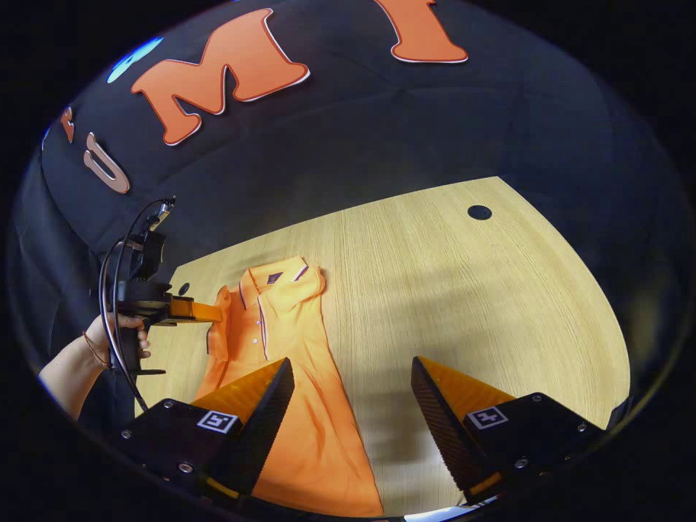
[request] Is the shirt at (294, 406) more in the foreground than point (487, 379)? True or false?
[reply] False
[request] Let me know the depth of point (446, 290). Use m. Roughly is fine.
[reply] Point (446, 290) lies at roughly 0.35m from the camera.
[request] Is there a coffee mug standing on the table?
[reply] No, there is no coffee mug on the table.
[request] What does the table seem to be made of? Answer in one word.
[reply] Wood
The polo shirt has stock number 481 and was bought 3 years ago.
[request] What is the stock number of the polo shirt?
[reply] Stock number 481
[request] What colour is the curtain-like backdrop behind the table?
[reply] Very dark, nearly black
